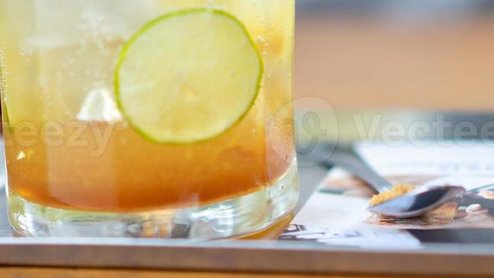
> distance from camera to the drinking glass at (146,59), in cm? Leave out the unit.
46.7
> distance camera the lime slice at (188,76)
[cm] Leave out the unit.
46.7
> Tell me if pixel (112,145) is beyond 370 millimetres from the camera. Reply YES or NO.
YES
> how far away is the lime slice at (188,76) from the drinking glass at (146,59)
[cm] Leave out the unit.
1.3
